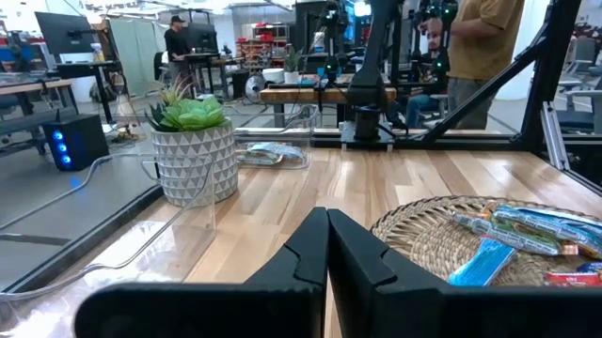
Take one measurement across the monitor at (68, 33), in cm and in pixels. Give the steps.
Actual size ~ 59.8 cm
Edge pixels: (42, 33), (92, 33)
Size in the image = 92 - 42 = 50 px
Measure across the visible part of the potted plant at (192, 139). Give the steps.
Actual size ~ 12.4 cm
Edge pixels: (154, 149), (232, 130)
Size in the image = sqrt((232 - 154)**2 + (149 - 130)**2) = 80 px
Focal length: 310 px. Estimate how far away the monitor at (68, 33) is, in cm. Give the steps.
Distance from the camera = focal length * actual size / size in the image = 310 * 59.8 / 50 = 370.8 cm
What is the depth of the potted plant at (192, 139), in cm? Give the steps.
Distance from the camera = focal length * actual size / size in the image = 310 * 12.4 / 80 = 48.0 cm
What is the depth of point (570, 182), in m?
0.534
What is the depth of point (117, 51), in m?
4.559
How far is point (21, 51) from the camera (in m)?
3.438
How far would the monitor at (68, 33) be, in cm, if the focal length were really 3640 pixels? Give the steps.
Distance from the camera = focal length * actual size / size in the image = 3640 * 59.8 / 50 = 4353.4 cm
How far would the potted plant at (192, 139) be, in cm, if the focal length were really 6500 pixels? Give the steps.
Distance from the camera = focal length * actual size / size in the image = 6500 * 12.4 / 80 = 1007.5 cm
